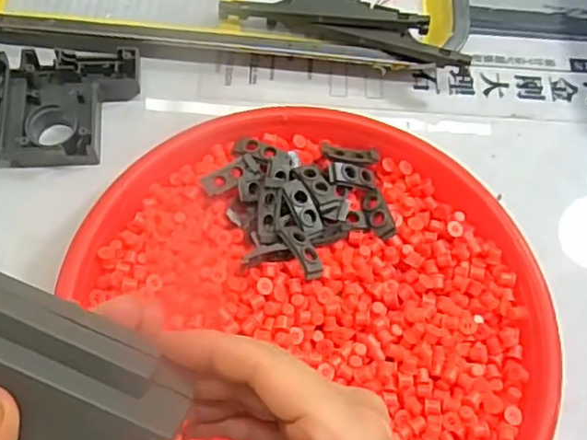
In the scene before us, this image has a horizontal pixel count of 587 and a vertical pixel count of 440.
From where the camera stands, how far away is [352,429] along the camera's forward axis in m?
0.19

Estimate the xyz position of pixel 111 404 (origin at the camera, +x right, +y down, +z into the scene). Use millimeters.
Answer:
(-54, 55, 184)

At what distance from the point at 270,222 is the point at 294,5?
17.0cm

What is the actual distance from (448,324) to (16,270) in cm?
24.8

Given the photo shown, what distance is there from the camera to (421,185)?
0.38 meters

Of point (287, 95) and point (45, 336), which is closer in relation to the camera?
point (45, 336)

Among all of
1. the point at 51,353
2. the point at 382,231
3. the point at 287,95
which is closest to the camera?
the point at 51,353

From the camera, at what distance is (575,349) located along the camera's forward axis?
1.204 feet

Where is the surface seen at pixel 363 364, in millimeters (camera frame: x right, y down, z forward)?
(36, 75, 330)

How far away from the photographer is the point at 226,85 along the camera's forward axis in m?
0.42

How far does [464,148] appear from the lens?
0.42 metres

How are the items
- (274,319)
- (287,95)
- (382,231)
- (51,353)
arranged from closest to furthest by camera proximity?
(51,353) → (274,319) → (382,231) → (287,95)

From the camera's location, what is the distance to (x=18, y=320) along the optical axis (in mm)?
184

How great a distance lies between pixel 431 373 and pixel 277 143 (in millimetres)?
157

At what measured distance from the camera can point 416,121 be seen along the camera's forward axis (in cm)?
42.4

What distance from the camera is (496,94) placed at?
440 mm

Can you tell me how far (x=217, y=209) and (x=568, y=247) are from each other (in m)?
0.21

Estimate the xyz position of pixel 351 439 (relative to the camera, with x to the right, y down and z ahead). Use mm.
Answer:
(17, 63, 184)

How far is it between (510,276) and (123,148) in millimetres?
243

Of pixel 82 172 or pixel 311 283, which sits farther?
pixel 82 172

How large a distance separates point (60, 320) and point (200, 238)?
0.15 meters

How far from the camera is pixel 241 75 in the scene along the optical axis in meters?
0.43

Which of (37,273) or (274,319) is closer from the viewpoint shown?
(274,319)
